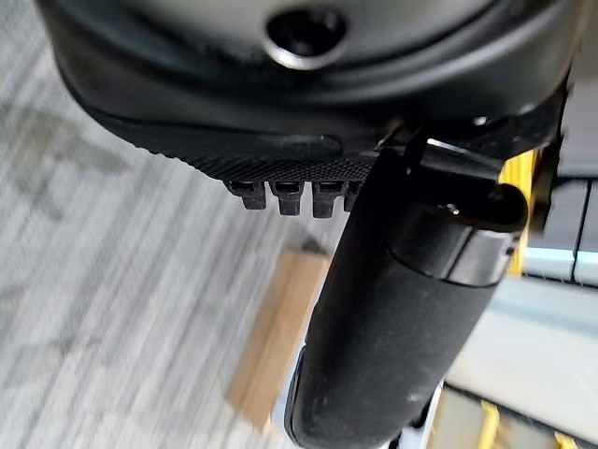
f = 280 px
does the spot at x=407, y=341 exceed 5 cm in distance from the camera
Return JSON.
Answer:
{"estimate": true}
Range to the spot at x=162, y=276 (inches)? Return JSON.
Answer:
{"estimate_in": 28.7}
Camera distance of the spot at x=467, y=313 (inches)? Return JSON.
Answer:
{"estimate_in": 2.6}
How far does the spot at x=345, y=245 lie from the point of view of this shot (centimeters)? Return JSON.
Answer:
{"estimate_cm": 7.1}
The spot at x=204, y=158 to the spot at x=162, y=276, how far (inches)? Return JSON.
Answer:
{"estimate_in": 29.6}
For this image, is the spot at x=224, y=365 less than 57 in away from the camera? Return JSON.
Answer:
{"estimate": true}
